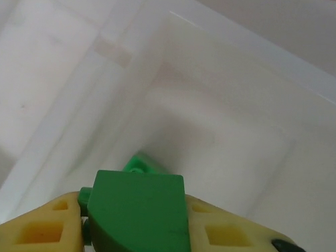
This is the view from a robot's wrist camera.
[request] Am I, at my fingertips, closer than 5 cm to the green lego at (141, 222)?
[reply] yes
